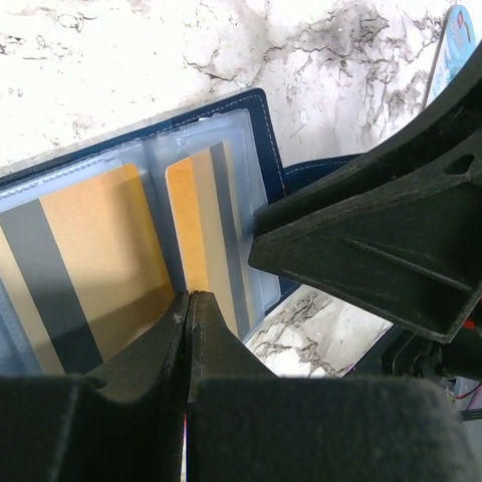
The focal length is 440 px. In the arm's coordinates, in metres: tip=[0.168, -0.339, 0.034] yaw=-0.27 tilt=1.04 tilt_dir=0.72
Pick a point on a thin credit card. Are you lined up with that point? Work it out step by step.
Thin credit card: at (74, 250)
Spot straight below the gripper: (148, 291)
Error right in the image ≈ -0.034 m
Error up in the image ≈ 0.019 m
Image right, in the arm's axes = (cos(yaw), sin(yaw)) = (cos(-0.27), sin(-0.27)) = (0.964, -0.267)
Image up, in the arm's axes = (-sin(yaw), cos(yaw)) = (0.267, 0.964)
Move = error right * image right + error up * image up = -0.034 * (0.964, -0.267) + 0.019 * (0.267, 0.964) = (-0.028, 0.027) m
Goal = tip + move = (0.168, -0.339) + (-0.028, 0.027) = (0.140, -0.312) m
Distance to move = sqrt((-0.028)^2 + 0.027^2) = 0.039 m
Lined up (within 0.02 m)? 0.039 >= 0.02, so no
